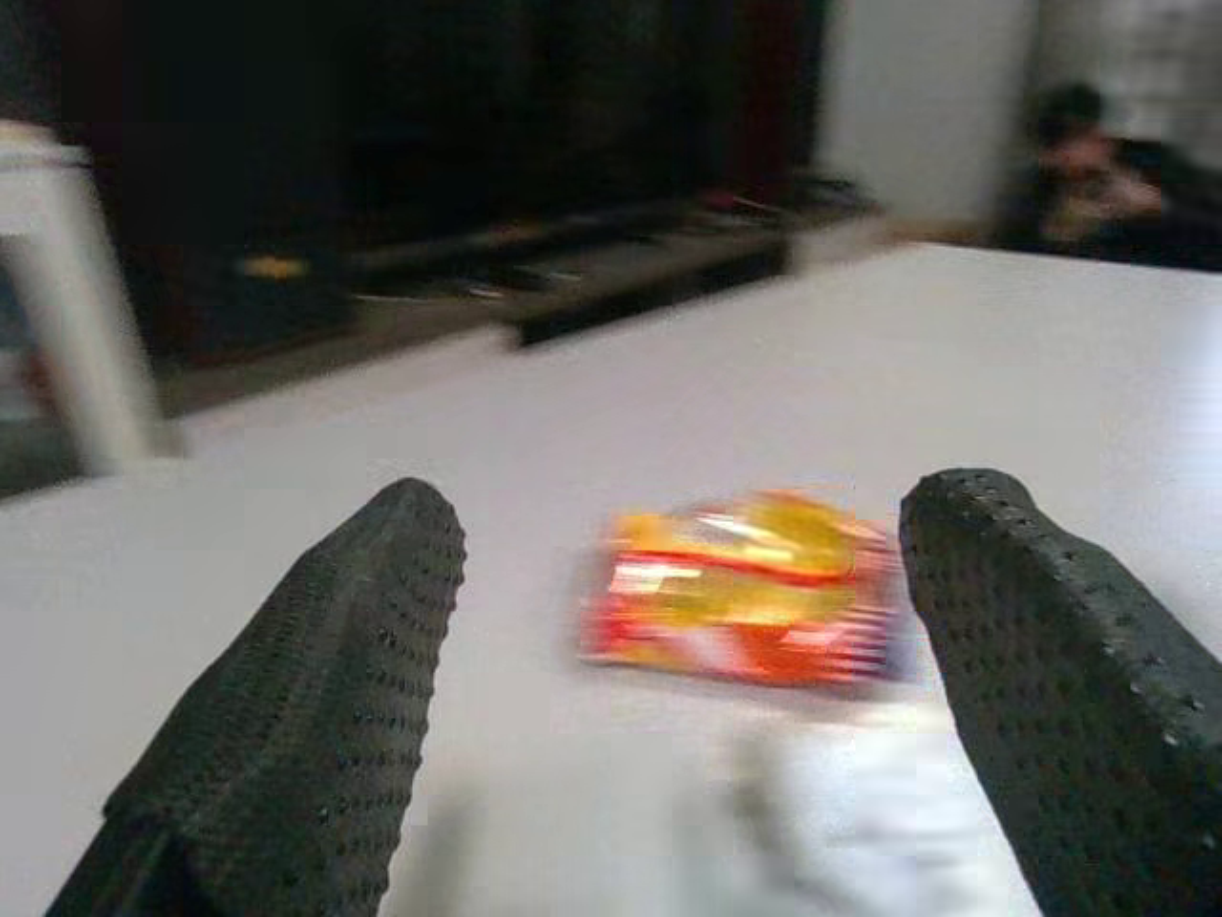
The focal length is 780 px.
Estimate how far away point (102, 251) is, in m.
0.845
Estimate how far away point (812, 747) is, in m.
0.199
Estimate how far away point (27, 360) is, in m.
0.786
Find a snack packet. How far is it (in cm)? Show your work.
Location: (747, 591)
Opposite edges: (594, 581), (890, 592)
Size in pixels = sqrt((890 - 594)^2 + (592 - 581)^2) = 296 px
True size ≈ 9.8 cm
Depth = focal length * true size / size in pixels = 780 * 9.8 / 296 = 25.8 cm
